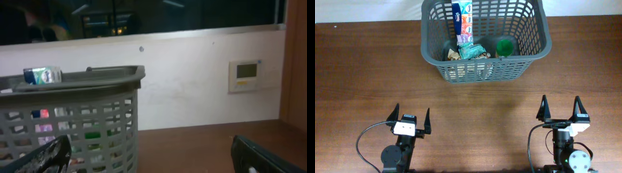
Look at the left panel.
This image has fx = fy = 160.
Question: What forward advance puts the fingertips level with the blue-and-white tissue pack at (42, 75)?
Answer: 0.319 m

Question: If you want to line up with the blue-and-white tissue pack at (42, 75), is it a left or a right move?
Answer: left

